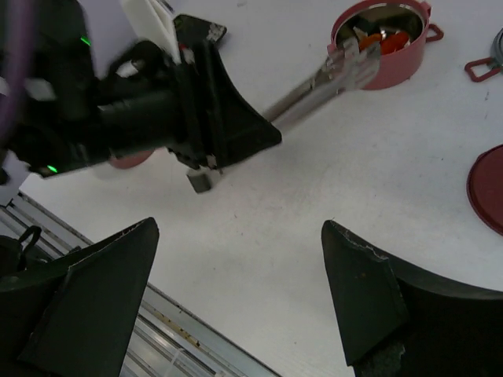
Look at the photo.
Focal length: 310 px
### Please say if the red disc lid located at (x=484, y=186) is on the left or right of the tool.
Right, no doubt.

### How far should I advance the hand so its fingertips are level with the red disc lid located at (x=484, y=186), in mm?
Estimated 164 mm.

